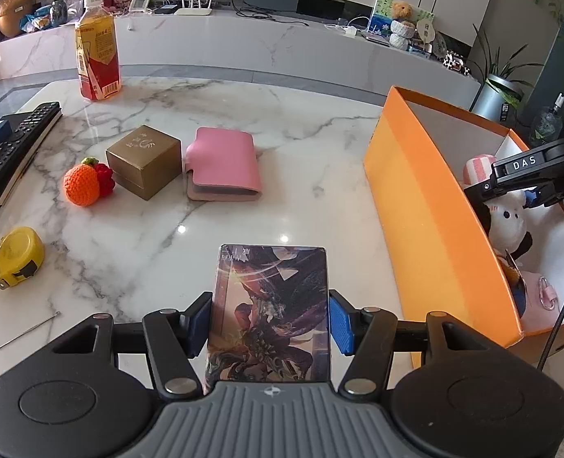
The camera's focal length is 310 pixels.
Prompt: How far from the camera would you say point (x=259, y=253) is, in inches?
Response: 5.7 in

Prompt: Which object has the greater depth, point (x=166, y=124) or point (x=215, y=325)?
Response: Point (x=166, y=124)

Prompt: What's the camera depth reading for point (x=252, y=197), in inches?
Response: 12.0 in

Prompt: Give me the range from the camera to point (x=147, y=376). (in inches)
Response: 7.0 in

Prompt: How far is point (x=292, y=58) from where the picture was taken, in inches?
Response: 56.8 in

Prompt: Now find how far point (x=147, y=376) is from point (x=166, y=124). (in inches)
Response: 12.5 in

